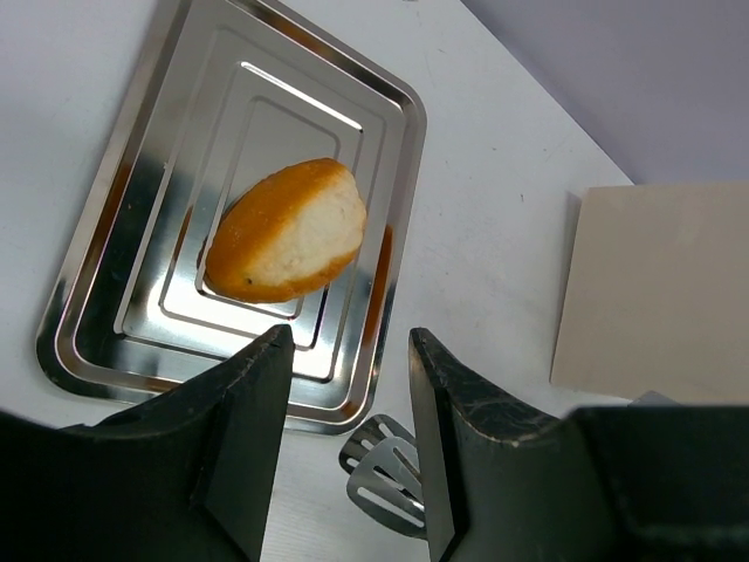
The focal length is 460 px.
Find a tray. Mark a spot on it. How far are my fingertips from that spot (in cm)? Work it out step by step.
Where the fingertips would meet: at (349, 337), depth ≈ 14.9 cm
Tray: at (242, 93), depth ≈ 38.7 cm
Forward = object depth − fingertip depth = 38.7 − 14.9 = 23.8 cm
Right of the fingertips ≈ -9.9 cm
Down from the fingertips ≈ -17.9 cm
Total distance = √(forward² + right² + down²) = √(23.8² + (-9.9)² + (-17.9)²) = 31.4 cm
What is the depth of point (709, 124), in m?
0.592
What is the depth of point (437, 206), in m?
0.492
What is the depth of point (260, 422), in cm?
11.0
